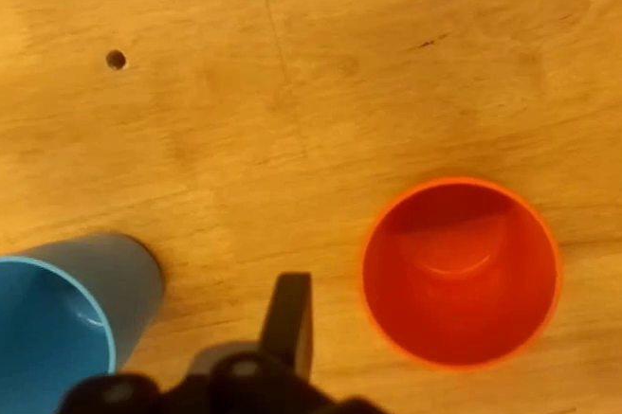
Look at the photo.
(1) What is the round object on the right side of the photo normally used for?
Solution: It is normally used for holding drinks.
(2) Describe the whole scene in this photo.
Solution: An orange cup and a blue cup are on a light wooden surface, seen from above. The surface has a small dark round hole in it, and part of a dark gripper shows at the bottom edge.
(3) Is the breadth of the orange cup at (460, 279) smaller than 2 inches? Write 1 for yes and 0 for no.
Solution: 0
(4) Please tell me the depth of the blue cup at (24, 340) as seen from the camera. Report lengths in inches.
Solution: Depth: 13.3 inches.
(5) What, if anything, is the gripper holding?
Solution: The gripper does not appear to be holding anything.
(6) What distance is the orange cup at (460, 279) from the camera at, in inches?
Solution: Depth: 13.7 inches.
